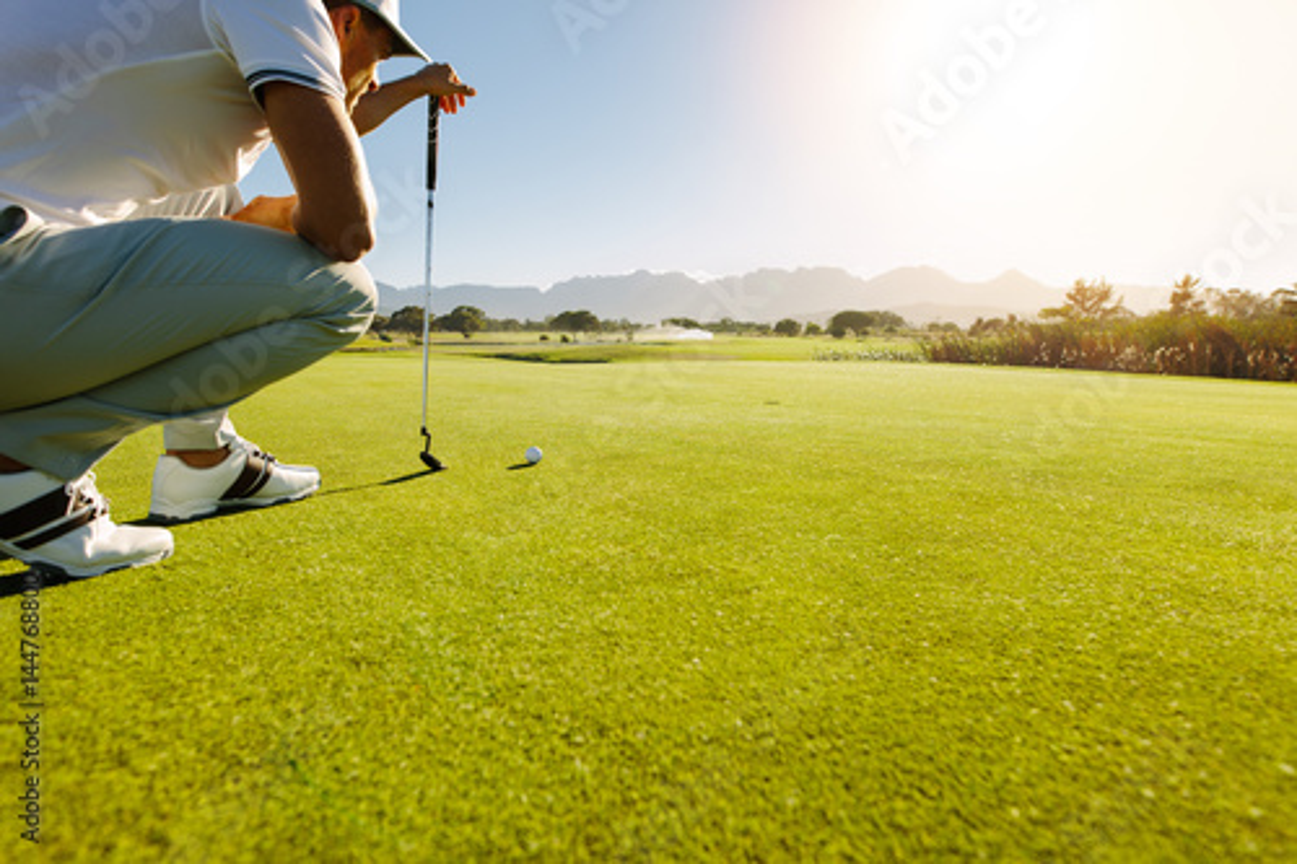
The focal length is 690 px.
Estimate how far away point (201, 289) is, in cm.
113.3
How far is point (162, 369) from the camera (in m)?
1.150
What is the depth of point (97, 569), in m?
1.132
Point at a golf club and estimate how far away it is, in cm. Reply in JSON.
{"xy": [429, 281], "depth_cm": 155.2}
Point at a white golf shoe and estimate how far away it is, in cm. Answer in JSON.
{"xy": [226, 483], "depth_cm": 125.4}
